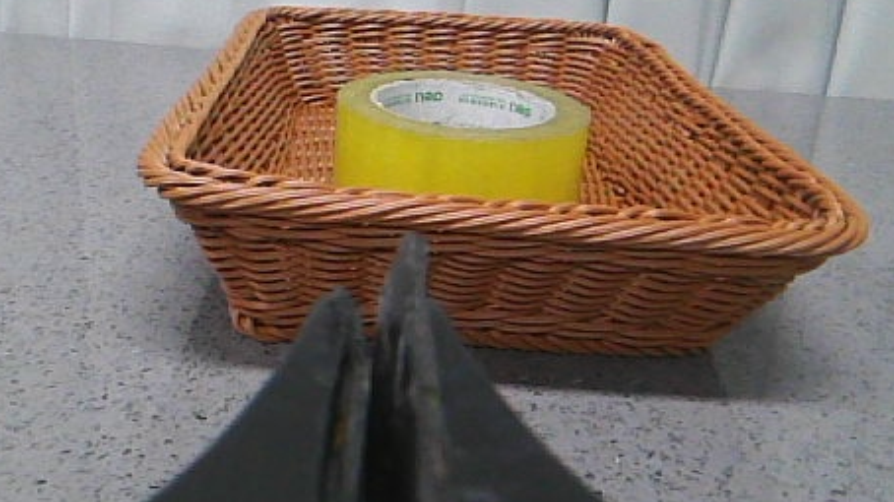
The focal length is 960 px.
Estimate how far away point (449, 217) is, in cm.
29.3
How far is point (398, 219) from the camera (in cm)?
29.4
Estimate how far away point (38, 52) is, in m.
0.742
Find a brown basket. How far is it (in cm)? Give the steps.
Position in the image: (566, 284)
Opposite edges: (140, 167), (846, 196)
Size in the image = √((846 - 140)² + (196 - 167)²) = 707 px
Real size ≈ 23.9 cm
Depth = focal length · real size / size in the image = 960 · 23.9 / 707 = 32.5 cm
